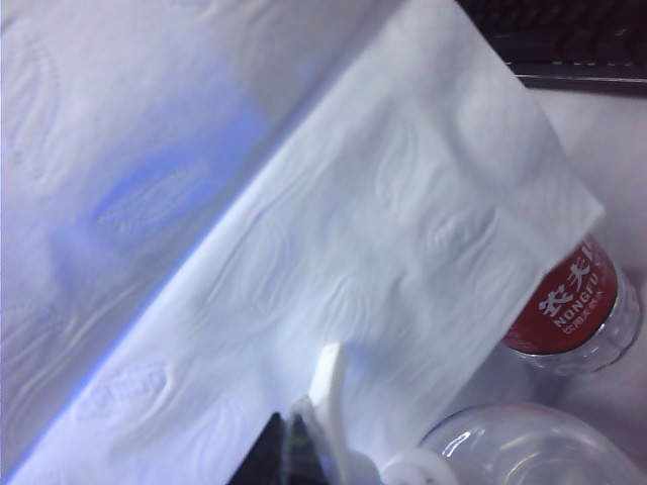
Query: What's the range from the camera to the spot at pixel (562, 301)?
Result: 7.0 inches
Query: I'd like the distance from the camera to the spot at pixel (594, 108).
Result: 11.7 inches
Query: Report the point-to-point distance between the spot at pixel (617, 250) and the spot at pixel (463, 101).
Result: 6.7 inches
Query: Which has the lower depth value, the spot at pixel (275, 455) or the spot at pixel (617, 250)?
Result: the spot at pixel (275, 455)
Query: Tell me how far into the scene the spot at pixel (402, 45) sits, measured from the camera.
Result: 4.9 inches
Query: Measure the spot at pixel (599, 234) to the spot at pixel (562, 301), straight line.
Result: 4.0 inches
